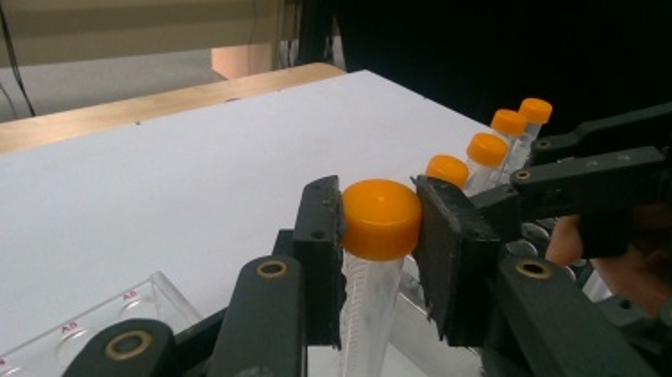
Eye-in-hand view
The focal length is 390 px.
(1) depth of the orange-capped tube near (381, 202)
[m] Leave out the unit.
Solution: 0.09
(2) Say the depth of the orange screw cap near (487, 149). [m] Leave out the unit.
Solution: 0.22
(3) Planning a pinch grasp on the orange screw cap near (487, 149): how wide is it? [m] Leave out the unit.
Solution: 0.02
